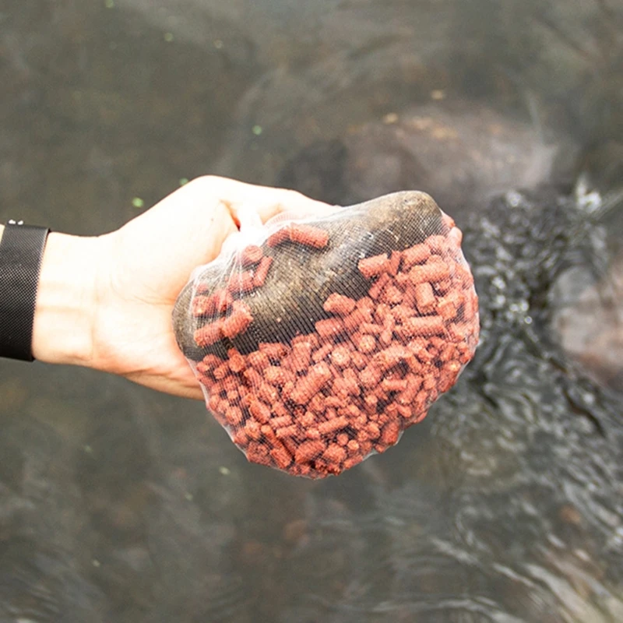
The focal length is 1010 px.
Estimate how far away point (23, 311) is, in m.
0.521
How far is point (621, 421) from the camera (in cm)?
67.4
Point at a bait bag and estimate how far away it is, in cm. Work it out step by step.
Position in the image: (329, 329)
Opposite edges: (205, 402), (460, 255)
Size in the image = sqrt((460 - 205)^2 + (402 - 255)^2) = 294 px
True size: about 13.5 cm
Depth = focal length * true size / size in the image = 1010 * 13.5 / 294 = 46.4 cm
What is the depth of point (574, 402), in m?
0.681
